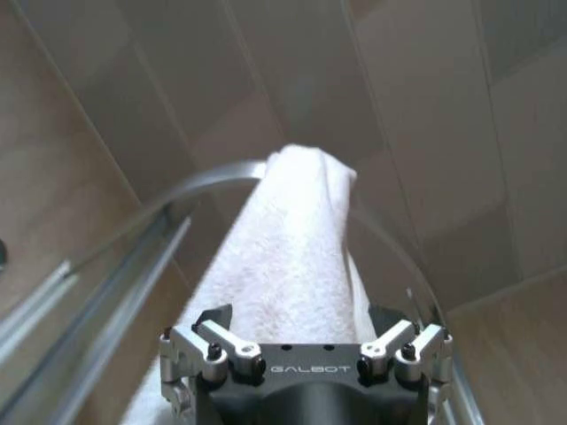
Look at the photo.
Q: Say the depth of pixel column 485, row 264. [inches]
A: Approximately 42.1 in.
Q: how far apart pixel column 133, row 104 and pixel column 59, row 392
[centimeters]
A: Approximately 81.4 cm.
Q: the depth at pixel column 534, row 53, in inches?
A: Approximately 32.1 in.
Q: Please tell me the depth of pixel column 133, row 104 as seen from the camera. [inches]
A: Approximately 38.1 in.
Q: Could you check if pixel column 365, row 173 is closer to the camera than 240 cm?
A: Yes.
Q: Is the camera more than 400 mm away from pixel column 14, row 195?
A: Yes.
